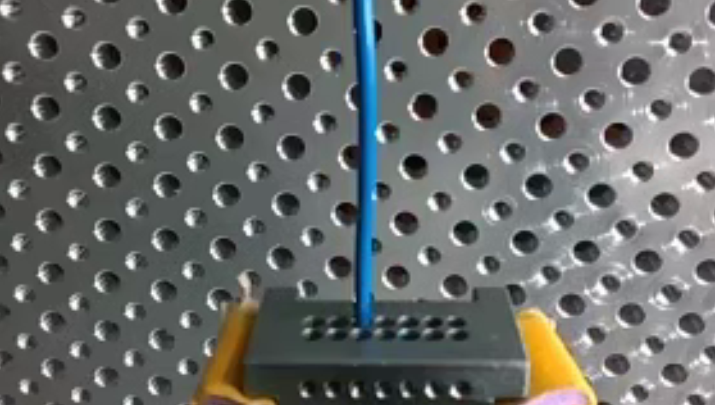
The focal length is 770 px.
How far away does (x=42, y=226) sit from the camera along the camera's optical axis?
0.888 feet

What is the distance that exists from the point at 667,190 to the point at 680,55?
1.68 inches

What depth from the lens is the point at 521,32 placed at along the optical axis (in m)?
0.230

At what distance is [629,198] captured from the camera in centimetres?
24.5

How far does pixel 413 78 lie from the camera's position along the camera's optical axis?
0.781 feet

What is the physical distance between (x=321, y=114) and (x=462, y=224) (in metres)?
0.060

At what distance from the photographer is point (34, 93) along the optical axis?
0.252 meters

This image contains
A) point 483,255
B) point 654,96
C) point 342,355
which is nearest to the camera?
point 342,355

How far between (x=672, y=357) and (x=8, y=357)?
24.3cm

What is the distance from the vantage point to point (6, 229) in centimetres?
27.1

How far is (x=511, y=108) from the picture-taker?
23.9 centimetres

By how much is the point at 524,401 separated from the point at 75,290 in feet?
0.681

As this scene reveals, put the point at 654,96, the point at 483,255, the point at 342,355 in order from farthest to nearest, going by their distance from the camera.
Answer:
1. the point at 483,255
2. the point at 654,96
3. the point at 342,355

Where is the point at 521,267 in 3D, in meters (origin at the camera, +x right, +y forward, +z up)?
(0.055, 0.257, -0.022)

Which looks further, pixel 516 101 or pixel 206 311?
pixel 206 311

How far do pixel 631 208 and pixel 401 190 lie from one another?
7.4cm

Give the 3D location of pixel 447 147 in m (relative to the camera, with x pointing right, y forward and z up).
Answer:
(0.029, 0.248, 0.018)

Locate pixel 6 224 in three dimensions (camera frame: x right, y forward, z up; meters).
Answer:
(-0.121, 0.271, -0.008)

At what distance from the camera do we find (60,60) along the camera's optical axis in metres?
0.247

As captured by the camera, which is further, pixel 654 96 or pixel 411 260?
pixel 411 260

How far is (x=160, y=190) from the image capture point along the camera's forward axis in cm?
26.2

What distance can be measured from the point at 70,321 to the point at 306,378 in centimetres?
19.8

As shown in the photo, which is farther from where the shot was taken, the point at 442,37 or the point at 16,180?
the point at 16,180
